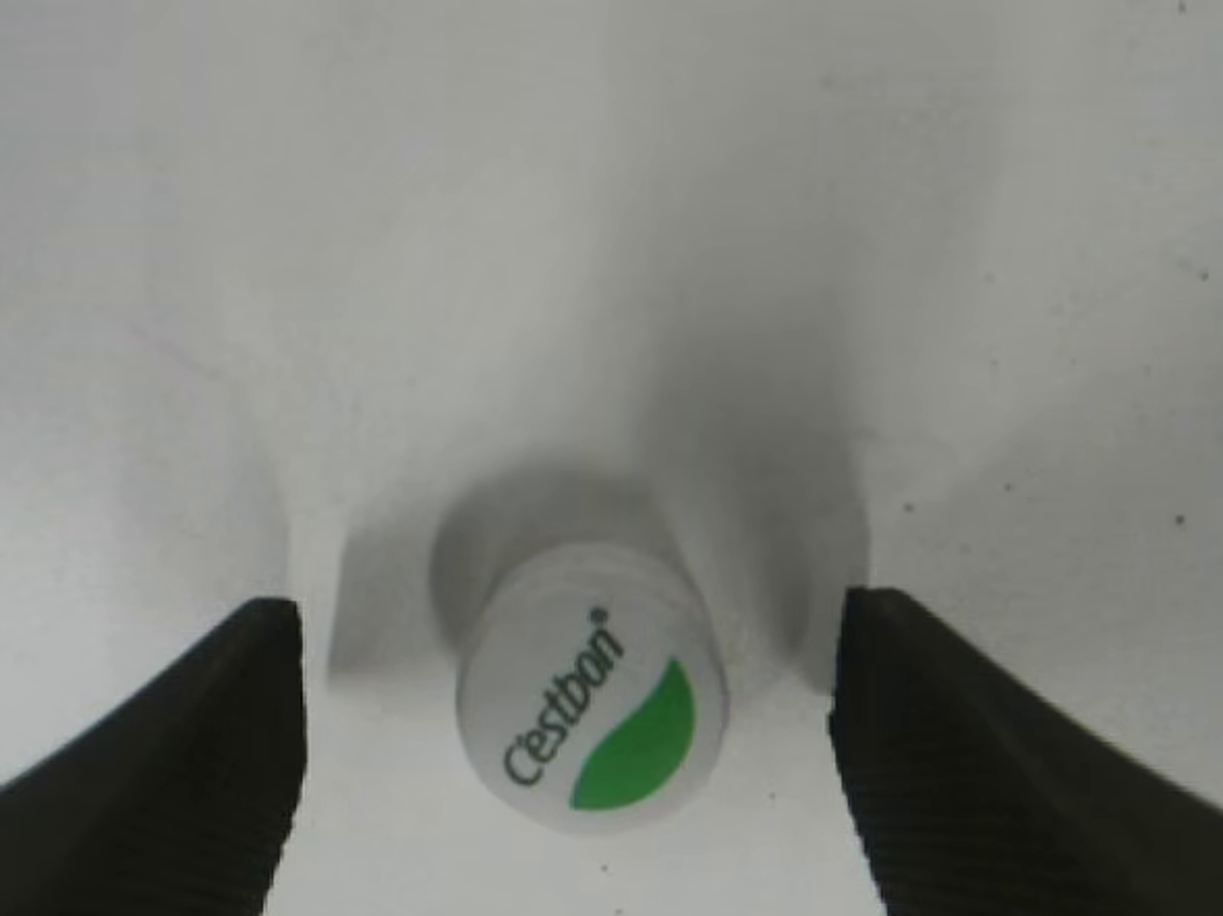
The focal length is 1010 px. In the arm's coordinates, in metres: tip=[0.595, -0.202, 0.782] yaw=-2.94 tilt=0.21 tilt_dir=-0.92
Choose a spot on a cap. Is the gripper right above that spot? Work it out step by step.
Cap: at (591, 703)
Spot straight below the gripper: (573, 673)
Gap right in the image ≈ 0.004 m
Gap up in the image ≈ 0.002 m
Image right, in the arm's axes = (cos(yaw), sin(yaw)) = (cos(-2.94), sin(-2.94)) = (-0.980, -0.200)
Image up, in the arm's axes = (-sin(yaw), cos(yaw)) = (0.200, -0.980)
Move = gap right × image right + gap up × image up = 0.004 × (-0.980, -0.200) + 0.002 × (0.200, -0.980) = (-0.004, -0.003) m
Target = tip + move = (0.595, -0.202) + (-0.004, -0.003) = (0.591, -0.205) m
Distance to move = √((-0.004)² + (-0.003)²) = 0.005 m
Lined up (within 0.02 m)? 0.005 < 0.02, so yes
